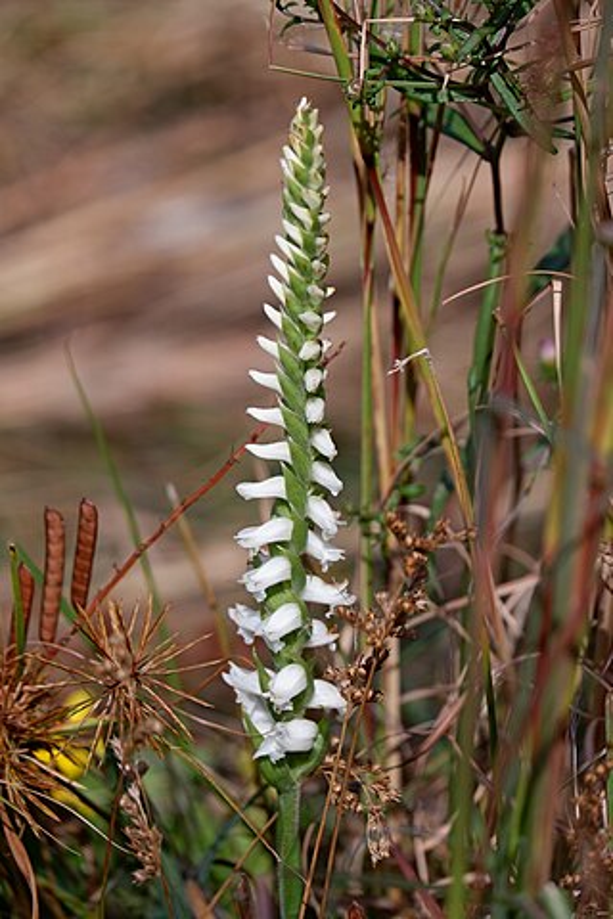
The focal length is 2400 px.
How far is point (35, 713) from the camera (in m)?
0.48
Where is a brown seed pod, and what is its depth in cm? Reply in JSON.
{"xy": [52, 575], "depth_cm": 48.5}
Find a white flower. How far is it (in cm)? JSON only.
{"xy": [288, 739], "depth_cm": 41.3}
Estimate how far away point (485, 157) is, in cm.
50.2
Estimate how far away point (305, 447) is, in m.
0.41
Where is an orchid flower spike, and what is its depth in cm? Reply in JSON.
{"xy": [295, 479], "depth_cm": 41.2}
